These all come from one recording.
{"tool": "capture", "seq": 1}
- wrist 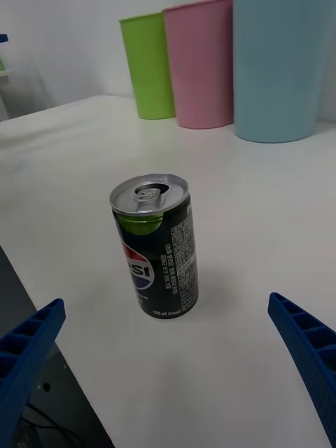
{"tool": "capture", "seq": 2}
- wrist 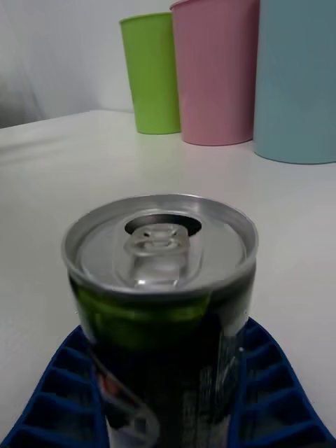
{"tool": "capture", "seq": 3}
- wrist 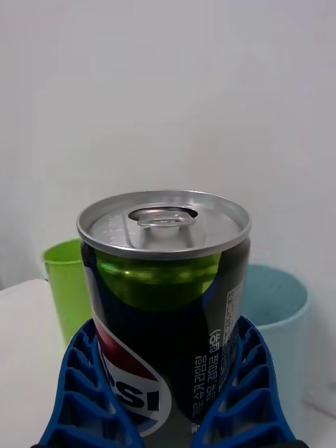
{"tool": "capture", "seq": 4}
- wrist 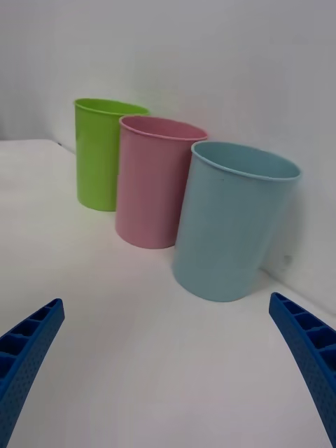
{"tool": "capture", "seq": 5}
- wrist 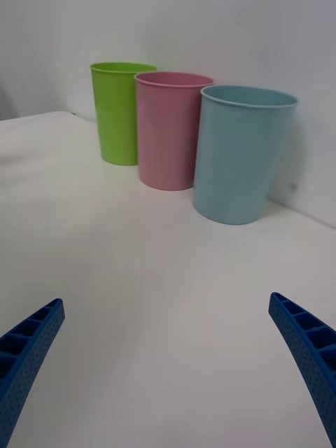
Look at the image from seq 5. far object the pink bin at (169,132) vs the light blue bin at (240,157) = the pink bin
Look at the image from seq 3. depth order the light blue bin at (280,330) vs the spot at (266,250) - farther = the spot at (266,250)
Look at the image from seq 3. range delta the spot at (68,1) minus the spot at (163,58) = 0.105m
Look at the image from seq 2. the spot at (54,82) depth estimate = 1.251m
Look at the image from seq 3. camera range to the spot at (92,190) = 0.636m
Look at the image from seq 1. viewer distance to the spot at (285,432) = 0.149m
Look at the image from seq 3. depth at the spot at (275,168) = 0.360m
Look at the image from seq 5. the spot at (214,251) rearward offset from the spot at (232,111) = 0.065m
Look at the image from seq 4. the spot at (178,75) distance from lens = 0.557m
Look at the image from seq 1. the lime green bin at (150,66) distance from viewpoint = 0.646m
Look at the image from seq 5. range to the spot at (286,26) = 0.464m
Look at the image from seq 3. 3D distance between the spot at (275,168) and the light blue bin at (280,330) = 0.204m
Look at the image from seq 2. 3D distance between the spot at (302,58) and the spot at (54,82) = 1.229m
